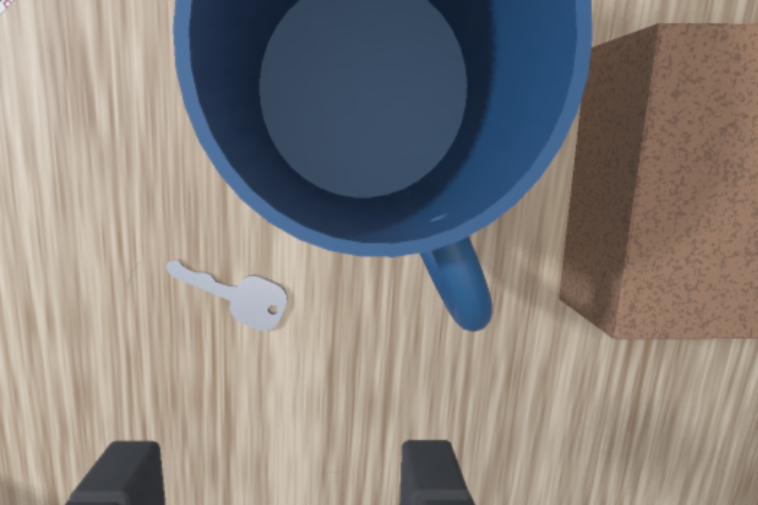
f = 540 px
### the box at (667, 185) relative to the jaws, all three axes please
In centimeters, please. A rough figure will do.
11 cm to the right / 5 cm up / 8 cm forward

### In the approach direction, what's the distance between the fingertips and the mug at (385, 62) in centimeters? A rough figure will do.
Around 12 cm

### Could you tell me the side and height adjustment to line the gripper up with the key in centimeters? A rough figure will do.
3 cm to the left / 0 cm up

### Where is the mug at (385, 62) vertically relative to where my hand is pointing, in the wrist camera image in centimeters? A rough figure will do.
9 cm up

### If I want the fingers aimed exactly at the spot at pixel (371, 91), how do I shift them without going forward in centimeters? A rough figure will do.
2 cm to the right / 8 cm up

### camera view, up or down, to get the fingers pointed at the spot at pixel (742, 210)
Up

